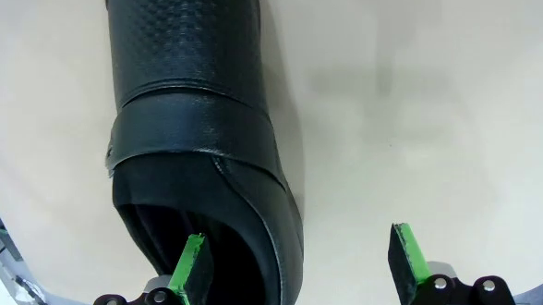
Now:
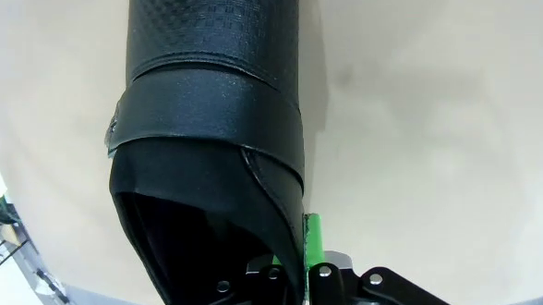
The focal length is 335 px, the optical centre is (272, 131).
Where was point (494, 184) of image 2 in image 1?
[474, 192]
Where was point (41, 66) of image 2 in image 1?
[28, 79]
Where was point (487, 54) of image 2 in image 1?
[469, 74]
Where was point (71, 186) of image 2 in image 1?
[61, 199]
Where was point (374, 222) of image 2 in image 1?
[362, 230]
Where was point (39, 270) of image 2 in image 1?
[18, 277]
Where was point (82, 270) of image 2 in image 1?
[72, 281]
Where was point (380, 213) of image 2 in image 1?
[367, 221]
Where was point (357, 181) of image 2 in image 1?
[347, 192]
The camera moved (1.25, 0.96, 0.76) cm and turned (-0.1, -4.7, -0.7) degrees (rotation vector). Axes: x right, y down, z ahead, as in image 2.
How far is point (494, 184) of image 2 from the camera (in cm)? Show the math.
Same point in image 1: (474, 192)
Lens distortion: too large to triangulate
Depth ≈ 17.6 cm
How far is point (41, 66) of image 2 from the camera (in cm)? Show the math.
Same point in image 1: (28, 79)
Lens distortion: too large to triangulate
Depth ≈ 23.0 cm
